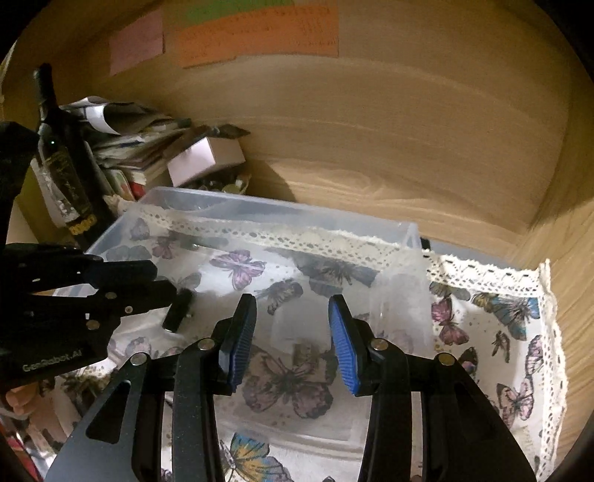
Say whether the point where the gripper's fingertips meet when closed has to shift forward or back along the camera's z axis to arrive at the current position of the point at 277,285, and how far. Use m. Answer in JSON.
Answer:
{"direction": "forward", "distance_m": 0.084}

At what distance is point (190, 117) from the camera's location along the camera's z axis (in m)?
0.265

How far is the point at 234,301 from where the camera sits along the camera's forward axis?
0.199m

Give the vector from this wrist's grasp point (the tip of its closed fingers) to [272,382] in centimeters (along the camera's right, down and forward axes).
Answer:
(-1.5, 6.3, 1.7)

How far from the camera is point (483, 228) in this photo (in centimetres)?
23.7

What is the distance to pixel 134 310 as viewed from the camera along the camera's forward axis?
0.107m

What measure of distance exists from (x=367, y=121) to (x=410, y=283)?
177mm

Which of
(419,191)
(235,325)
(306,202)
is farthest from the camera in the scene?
(306,202)

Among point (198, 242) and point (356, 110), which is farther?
point (198, 242)

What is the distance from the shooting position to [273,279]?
0.714 ft

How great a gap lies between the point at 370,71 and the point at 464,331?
27.4 cm

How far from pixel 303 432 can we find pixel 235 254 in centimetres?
18.3

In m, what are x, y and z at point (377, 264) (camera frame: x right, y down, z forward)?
(0.087, 0.018, 0.221)

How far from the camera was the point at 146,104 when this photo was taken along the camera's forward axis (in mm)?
260

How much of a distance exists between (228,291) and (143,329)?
9.3 centimetres

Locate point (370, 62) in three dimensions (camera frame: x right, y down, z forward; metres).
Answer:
(0.080, -0.186, 0.167)

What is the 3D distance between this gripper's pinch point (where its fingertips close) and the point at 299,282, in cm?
8.6

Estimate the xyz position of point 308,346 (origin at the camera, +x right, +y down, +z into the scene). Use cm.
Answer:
(1.4, 7.9, 16.8)

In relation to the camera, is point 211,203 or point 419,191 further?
point 419,191

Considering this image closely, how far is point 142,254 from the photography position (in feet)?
0.755

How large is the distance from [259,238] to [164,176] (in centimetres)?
14.7

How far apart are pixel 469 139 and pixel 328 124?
16.7cm

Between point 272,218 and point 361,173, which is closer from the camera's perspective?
point 272,218

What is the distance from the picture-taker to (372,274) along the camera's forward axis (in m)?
0.217

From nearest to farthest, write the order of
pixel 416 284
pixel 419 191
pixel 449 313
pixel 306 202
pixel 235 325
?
pixel 235 325 < pixel 416 284 < pixel 449 313 < pixel 419 191 < pixel 306 202

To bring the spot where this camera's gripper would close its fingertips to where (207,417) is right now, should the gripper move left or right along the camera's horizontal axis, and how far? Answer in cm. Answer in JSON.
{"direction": "left", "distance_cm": 2.3}

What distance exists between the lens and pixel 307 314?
7.50 inches
